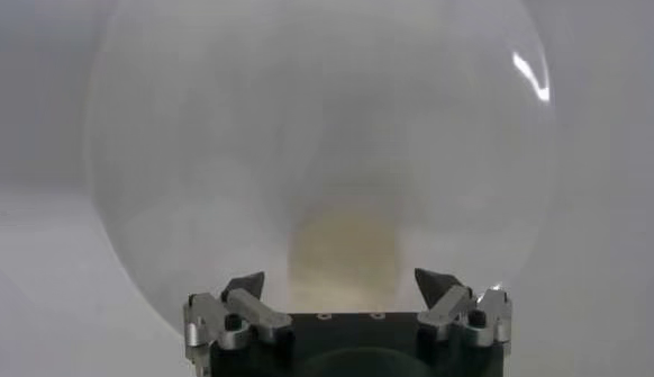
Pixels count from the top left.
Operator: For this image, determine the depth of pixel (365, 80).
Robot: 25.5 centimeters
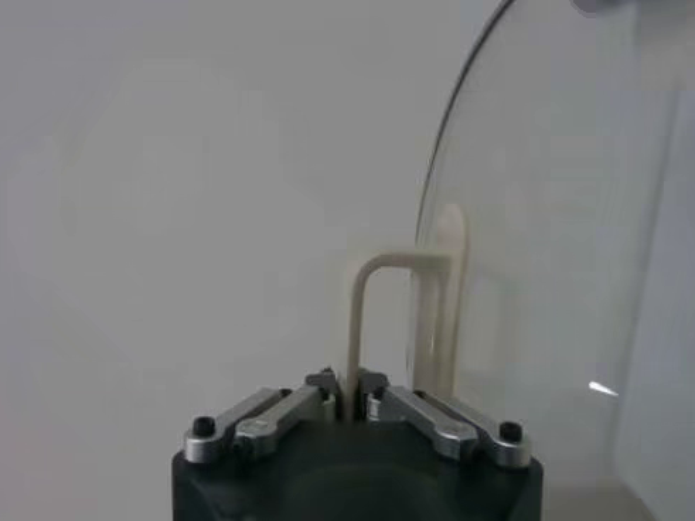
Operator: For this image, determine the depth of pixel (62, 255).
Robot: 57.9 centimeters
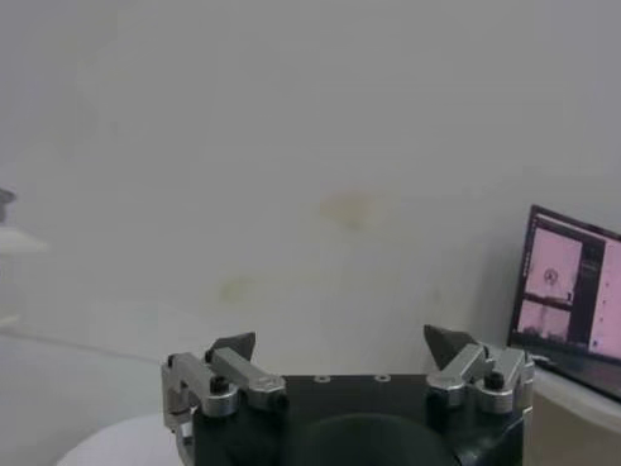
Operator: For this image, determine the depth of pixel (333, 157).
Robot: 70.8 centimeters
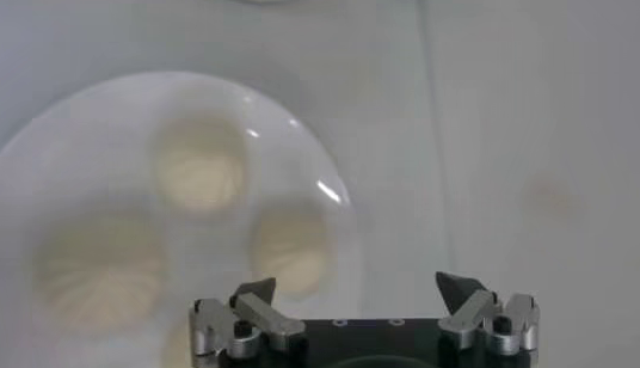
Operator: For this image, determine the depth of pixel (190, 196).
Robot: 34.1 centimeters
